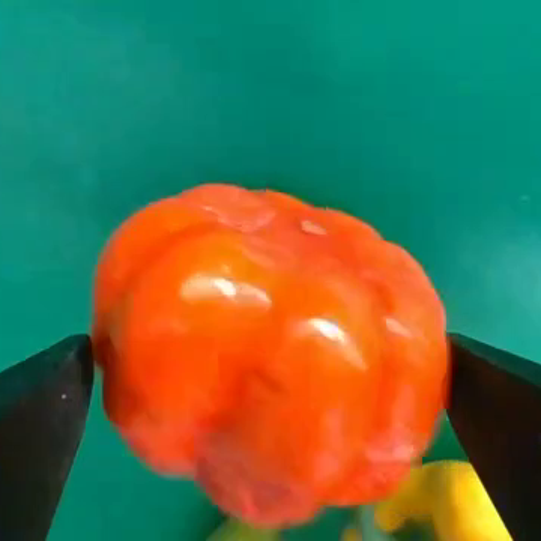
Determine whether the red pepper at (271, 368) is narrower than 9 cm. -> Yes
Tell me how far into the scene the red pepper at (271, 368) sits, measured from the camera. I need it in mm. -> 86 mm
